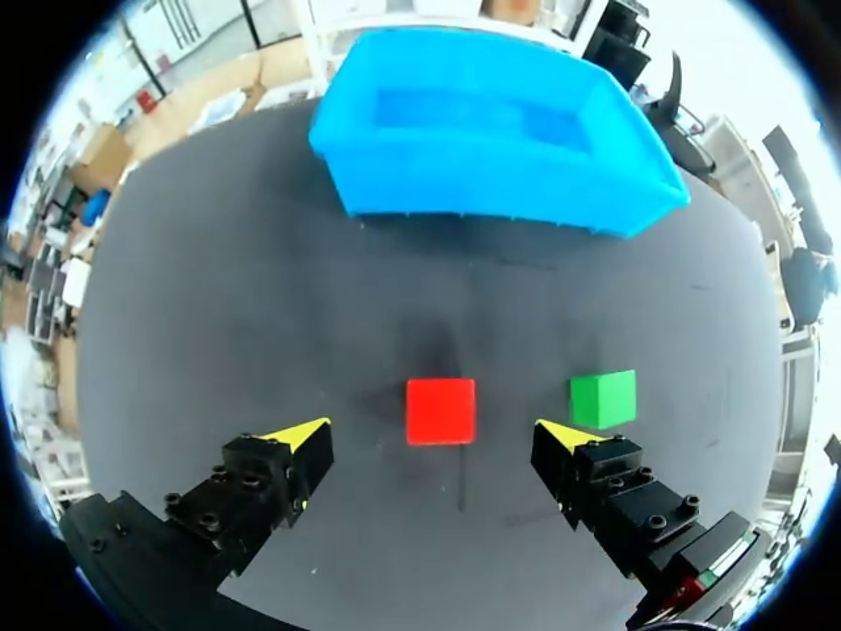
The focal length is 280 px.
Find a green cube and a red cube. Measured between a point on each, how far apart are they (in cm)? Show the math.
Green cube: at (603, 398), depth ≈ 12.2 cm
Red cube: at (440, 412), depth ≈ 11.5 cm
Offset in the image plane ≈ 8.7 cm
Depth offset = 12.2 - 11.5 = 0.7 cm
Straight-line distance = sqrt(offset in the image plane^2 + depth offset^2) = sqrt(8.7^2 + 0.7^2) = 8.7 cm
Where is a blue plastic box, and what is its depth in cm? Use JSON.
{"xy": [493, 146], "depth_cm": 10.5}
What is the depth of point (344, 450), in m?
0.137
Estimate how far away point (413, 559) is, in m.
0.125
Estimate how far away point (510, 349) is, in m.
0.154
